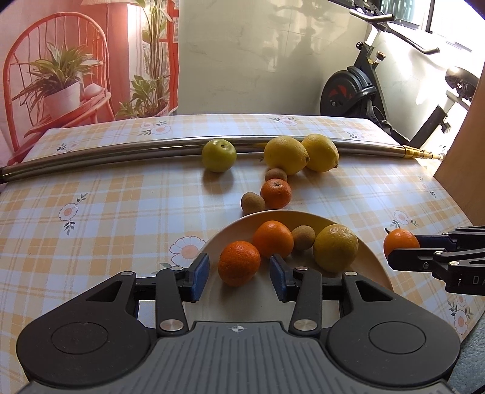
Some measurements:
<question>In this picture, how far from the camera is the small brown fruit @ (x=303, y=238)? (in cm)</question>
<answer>The small brown fruit @ (x=303, y=238) sits about 21.9 cm away.</answer>
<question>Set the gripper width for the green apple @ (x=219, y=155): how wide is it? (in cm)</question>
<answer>About 4.7 cm.</answer>
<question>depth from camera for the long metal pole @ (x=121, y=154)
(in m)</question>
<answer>About 0.304 m.</answer>
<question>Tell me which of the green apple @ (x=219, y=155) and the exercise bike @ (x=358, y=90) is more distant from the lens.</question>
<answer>The exercise bike is further away.</answer>
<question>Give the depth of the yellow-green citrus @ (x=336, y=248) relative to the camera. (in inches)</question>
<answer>Roughly 7.6 in.</answer>
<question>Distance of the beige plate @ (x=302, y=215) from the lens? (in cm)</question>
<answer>Approximately 23.8 cm.</answer>
